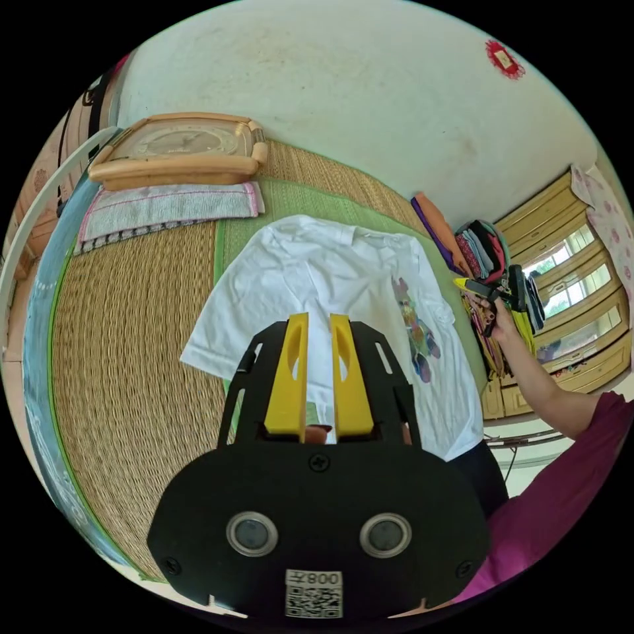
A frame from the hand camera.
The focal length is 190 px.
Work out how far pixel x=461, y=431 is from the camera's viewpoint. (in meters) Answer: ~0.433 m.
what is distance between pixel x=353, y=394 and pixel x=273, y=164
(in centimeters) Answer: ~62.3 cm.
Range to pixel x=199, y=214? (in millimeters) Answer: ~251 mm.
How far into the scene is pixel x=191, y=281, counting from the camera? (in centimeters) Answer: ~23.7 cm.
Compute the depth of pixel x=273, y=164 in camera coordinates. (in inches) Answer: ~16.5 in.
